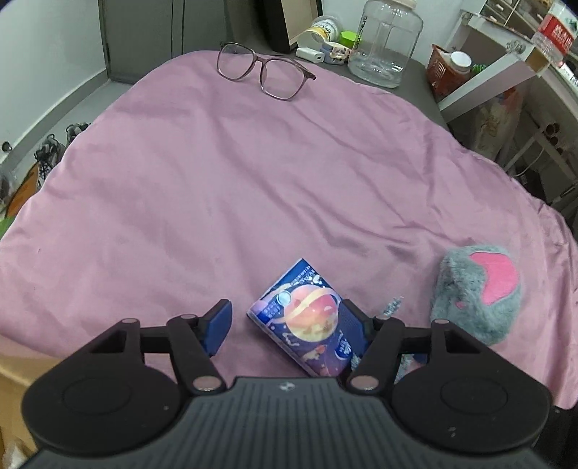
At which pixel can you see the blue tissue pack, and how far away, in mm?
(307,320), 163 mm

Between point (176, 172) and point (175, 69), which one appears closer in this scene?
point (176, 172)

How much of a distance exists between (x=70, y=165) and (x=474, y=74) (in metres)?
0.67

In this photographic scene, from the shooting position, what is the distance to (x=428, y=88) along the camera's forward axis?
515 mm

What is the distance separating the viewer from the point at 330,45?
1.433 feet

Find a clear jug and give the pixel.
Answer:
(384,43)

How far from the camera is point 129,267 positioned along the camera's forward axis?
17.3 cm

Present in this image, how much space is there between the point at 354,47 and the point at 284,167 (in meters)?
0.41

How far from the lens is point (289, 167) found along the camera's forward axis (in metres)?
0.24

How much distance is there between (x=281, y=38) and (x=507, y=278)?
54.2cm

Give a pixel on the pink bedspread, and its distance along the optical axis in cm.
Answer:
(216,188), 21.4 cm

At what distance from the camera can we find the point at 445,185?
272 mm

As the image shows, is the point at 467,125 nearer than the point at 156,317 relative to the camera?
No

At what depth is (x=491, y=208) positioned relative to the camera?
274 mm

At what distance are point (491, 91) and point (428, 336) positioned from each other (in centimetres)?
50.7

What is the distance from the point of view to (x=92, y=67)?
0.84 meters

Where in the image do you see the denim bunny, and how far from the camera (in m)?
(391,307), 0.176 m

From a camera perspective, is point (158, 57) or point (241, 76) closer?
point (241, 76)

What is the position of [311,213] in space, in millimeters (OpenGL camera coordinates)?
(21, 22, -222)

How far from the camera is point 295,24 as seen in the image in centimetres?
44.1

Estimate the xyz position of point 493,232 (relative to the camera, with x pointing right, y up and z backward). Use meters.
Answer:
(0.254, 0.010, -0.257)
